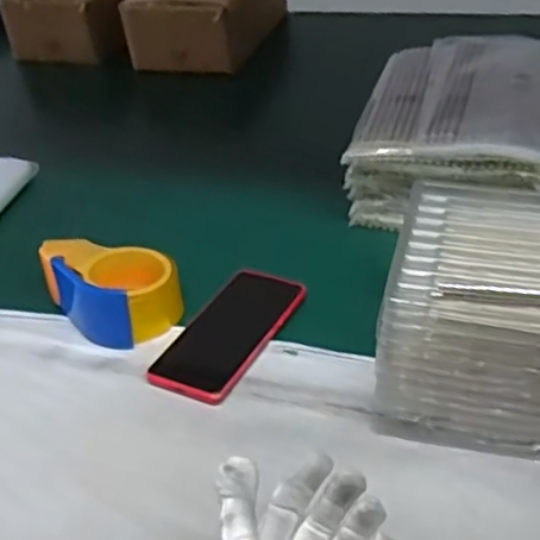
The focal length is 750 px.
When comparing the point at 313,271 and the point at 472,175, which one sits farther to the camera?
the point at 313,271

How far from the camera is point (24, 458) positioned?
0.572 metres

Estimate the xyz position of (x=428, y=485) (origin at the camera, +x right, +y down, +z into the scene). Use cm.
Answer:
(11.4, 15.5, 53.3)

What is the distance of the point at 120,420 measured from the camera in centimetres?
60.0

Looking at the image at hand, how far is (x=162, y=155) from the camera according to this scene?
3.906ft

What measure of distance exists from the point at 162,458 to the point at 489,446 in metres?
0.241

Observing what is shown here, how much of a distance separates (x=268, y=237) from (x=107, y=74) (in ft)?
1.250

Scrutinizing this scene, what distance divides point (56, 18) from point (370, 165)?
652mm

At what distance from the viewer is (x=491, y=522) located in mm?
507

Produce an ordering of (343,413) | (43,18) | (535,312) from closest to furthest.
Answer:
(535,312), (343,413), (43,18)

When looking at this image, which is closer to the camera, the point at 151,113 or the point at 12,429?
the point at 12,429

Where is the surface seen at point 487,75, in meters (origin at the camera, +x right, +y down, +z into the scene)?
(0.228, -0.203, 0.799)

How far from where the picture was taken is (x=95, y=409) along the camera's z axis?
0.612 meters

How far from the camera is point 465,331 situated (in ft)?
1.678

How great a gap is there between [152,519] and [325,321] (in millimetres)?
429

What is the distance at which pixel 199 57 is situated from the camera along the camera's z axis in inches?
42.90

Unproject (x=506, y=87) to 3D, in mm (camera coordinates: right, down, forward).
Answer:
(240, -185, 773)

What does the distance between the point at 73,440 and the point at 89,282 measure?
15.6 centimetres

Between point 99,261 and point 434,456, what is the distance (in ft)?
1.142

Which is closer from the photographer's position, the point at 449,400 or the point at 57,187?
the point at 449,400

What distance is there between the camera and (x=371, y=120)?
784mm

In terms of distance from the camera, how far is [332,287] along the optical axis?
3.216 ft

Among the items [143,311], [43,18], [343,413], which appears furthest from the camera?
[43,18]
